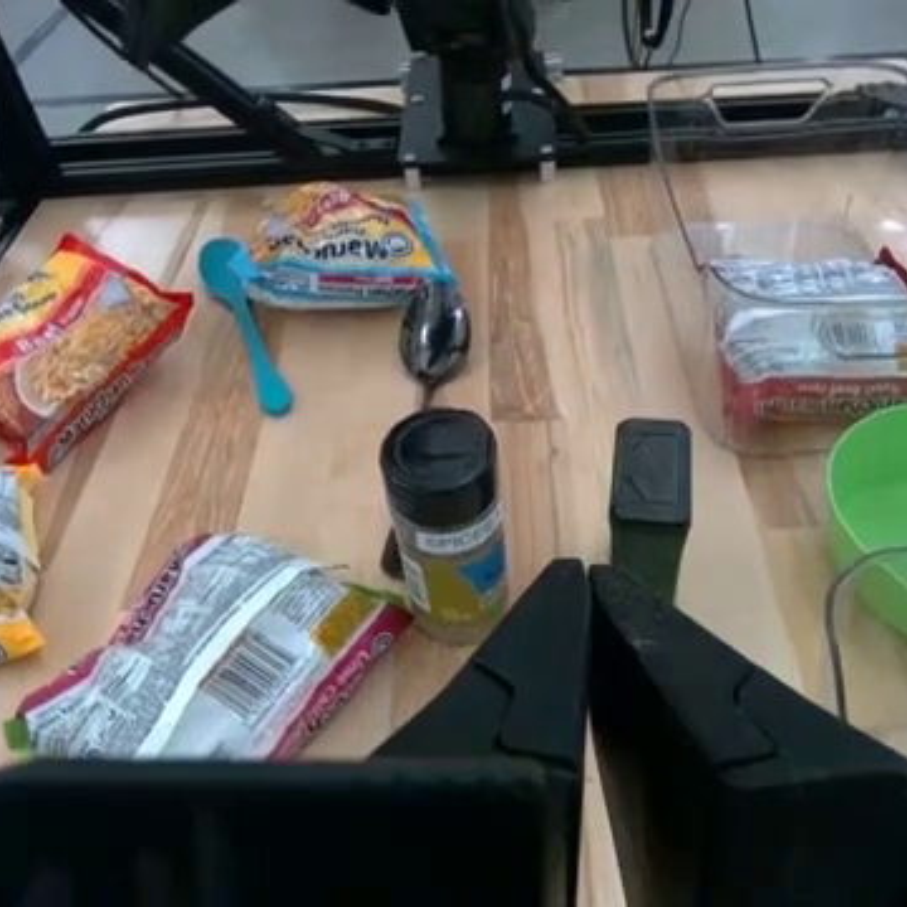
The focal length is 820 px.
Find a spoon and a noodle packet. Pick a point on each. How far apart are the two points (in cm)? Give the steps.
Spoon: pixel (222, 255), depth ≈ 55.1 cm
Noodle packet: pixel (26, 374), depth ≈ 44.6 cm
Difference in the image plane ≈ 11.5 cm
Depth difference = 55.1 - 44.6 = 10.5 cm
Distance = sqrt(difference in the image plane^2 + depth difference^2) = sqrt(11.5^2 + 10.5^2) = 15.6 cm
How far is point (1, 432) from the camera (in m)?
0.440
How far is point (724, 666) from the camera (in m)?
0.074
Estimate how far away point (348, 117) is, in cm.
73.6
